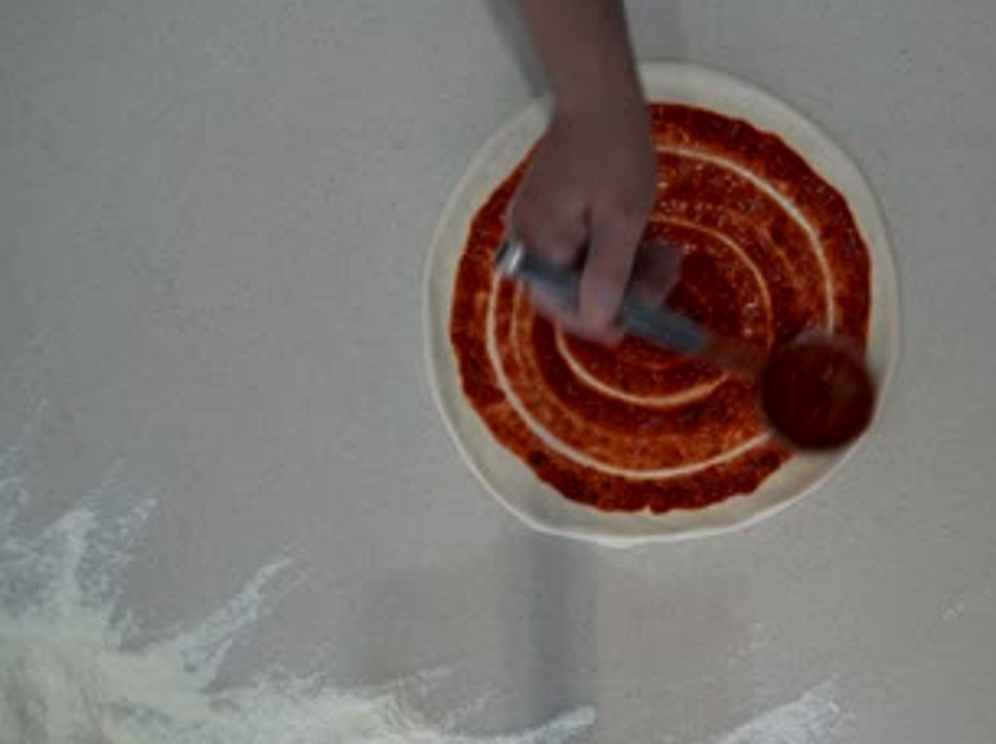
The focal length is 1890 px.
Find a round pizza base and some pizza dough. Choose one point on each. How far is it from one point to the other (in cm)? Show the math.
Round pizza base: pixel (507, 461), depth ≈ 120.8 cm
Pizza dough: pixel (641, 393), depth ≈ 120.5 cm
Offset across the image ≈ 9.6 cm
Depth offset = 120.8 - 120.5 = 0.3 cm
Distance = √(offset across the image² + depth offset²) = √(9.6² + 0.3²) = 9.6 cm
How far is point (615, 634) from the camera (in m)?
1.236
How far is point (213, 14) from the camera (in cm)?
126.8
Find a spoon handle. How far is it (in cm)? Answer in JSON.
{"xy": [631, 308], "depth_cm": 108.4}
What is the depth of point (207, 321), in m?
1.255
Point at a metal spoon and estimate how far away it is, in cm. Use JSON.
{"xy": [782, 376], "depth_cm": 117.1}
